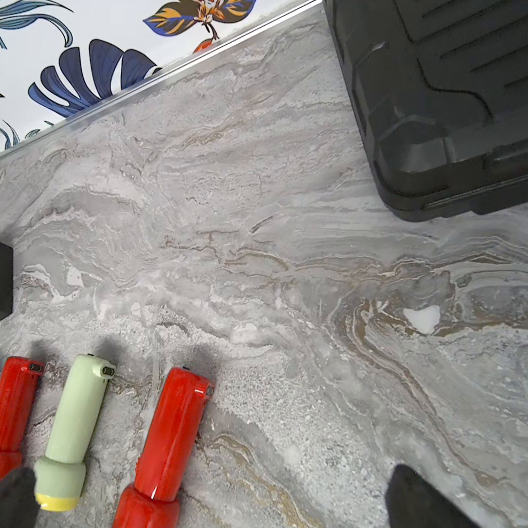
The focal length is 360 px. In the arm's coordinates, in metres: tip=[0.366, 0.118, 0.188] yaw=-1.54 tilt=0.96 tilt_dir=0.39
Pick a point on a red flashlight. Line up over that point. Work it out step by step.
Red flashlight: at (150, 507)
Spot straight below the gripper: (335, 465)
Offset right in the picture ≈ -0.126 m
Offset up in the picture ≈ -0.027 m
Picture right, in the arm's axes = (cos(yaw), sin(yaw)) = (cos(-1.54), sin(-1.54)) = (0.031, -1.000)
Picture up, in the arm's axes = (-sin(yaw), cos(yaw)) = (1.000, 0.031)
Move = offset right · picture right + offset up · picture up = -0.126 · (0.031, -1.000) + (-0.027) · (1.000, 0.031) = (-0.031, 0.125) m
Goal = tip + move = (0.366, 0.118) + (-0.031, 0.125) = (0.335, 0.243) m
Length of the move = √((-0.031)² + 0.125²) = 0.129 m
Already lined up (within 0.02 m)? 0.129 ≥ 0.02, so no
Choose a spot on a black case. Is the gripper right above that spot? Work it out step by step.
Black case: at (520, 80)
Spot straight below the gripper: (335, 465)
Offset right in the picture ≈ 0.128 m
Offset up in the picture ≈ 0.172 m
Picture right, in the arm's axes = (cos(yaw), sin(yaw)) = (cos(-1.54), sin(-1.54)) = (0.031, -1.000)
Picture up, in the arm's axes = (-sin(yaw), cos(yaw)) = (1.000, 0.031)
Move = offset right · picture right + offset up · picture up = 0.128 · (0.031, -1.000) + 0.172 · (1.000, 0.031) = (0.176, -0.123) m
Goal = tip + move = (0.366, 0.118) + (0.176, -0.123) = (0.542, -0.005) m
Length of the move = √(0.176² + (-0.123)²) = 0.215 m
Lined up (within 0.02 m)? 0.215 ≥ 0.02, so no
